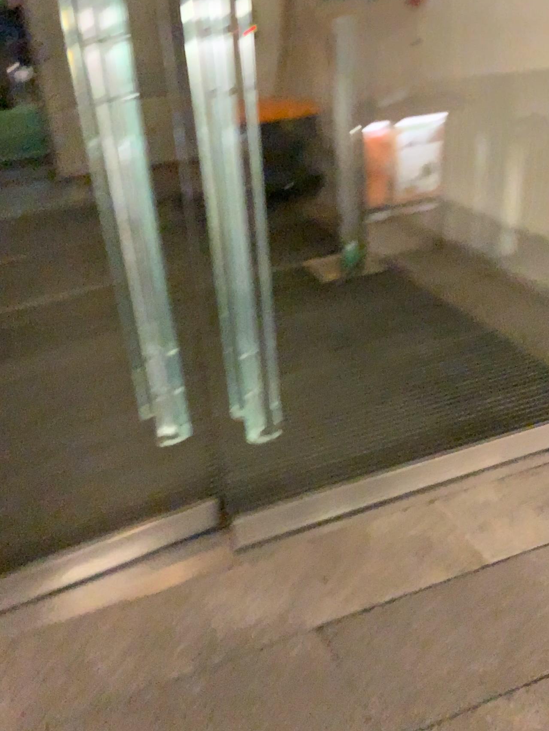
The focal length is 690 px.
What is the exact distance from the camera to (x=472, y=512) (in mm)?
2205

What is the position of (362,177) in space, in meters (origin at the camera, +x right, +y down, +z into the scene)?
(0.63, -1.33, 4.86)

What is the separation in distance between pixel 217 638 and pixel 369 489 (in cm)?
69

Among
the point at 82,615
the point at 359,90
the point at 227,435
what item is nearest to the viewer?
the point at 82,615

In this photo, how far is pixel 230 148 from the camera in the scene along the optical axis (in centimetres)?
157

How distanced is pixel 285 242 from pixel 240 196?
10.2ft

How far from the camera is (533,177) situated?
11.0 feet

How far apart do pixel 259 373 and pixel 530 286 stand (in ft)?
7.22

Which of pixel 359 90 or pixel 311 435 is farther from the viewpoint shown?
pixel 359 90

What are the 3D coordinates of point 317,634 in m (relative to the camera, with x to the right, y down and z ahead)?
(0.11, 0.71, 1.83)

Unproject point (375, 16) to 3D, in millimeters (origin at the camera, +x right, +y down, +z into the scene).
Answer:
(636, -2195, 4303)

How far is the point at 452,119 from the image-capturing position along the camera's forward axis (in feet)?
12.7

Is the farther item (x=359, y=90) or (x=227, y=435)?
(x=359, y=90)

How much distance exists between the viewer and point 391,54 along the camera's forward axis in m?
4.26

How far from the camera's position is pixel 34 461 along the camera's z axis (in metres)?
2.66

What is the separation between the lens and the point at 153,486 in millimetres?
2464

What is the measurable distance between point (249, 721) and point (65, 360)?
2.21m

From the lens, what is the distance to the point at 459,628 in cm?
181

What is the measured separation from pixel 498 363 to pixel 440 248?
154 cm

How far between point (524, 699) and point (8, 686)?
1.26 meters

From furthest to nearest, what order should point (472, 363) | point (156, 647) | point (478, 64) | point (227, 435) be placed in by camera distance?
point (478, 64)
point (472, 363)
point (227, 435)
point (156, 647)

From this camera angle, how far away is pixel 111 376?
3222 millimetres

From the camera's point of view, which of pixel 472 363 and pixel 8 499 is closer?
pixel 8 499
